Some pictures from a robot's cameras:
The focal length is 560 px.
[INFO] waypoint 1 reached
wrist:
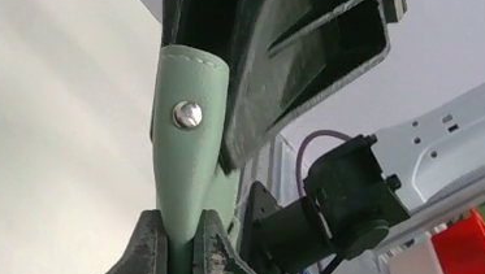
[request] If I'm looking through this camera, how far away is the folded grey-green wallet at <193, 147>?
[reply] 12.3 cm
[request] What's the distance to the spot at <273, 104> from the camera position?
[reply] 17.3 cm
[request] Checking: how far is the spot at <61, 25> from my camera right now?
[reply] 48.6 cm
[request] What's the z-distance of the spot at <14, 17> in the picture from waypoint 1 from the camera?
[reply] 43.1 cm
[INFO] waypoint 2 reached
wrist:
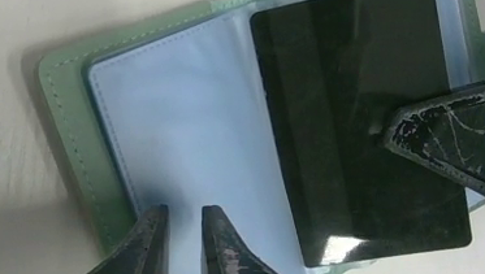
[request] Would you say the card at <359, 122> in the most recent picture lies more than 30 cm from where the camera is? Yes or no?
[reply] No
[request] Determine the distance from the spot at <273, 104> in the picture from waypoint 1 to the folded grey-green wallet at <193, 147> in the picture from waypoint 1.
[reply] 5.5 cm
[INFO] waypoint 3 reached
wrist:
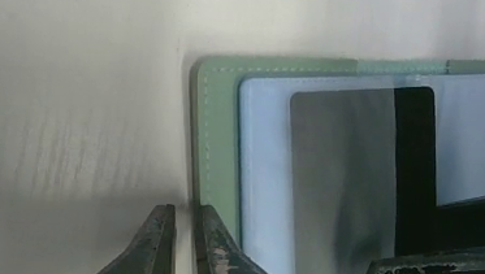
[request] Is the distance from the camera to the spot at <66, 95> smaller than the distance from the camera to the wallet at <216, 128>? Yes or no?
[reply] Yes
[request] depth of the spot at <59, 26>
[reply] 13.4 cm
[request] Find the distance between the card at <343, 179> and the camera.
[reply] 17.7 cm
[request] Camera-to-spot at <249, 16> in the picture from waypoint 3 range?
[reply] 16.5 cm
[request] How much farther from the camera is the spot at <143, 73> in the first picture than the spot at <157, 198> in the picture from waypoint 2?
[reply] 41.9 cm
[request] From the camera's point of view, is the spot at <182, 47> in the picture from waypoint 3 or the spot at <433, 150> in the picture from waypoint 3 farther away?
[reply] The spot at <433, 150> in the picture from waypoint 3
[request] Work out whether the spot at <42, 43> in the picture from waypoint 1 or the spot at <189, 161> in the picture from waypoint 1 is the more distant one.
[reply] The spot at <42, 43> in the picture from waypoint 1
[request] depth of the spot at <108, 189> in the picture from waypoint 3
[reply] 14.2 cm
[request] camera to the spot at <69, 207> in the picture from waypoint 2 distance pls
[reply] 14.1 cm
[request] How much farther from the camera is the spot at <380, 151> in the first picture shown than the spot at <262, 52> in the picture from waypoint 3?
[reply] 33.2 cm
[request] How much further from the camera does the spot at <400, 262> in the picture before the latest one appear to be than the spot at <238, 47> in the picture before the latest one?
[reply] 5.5 cm
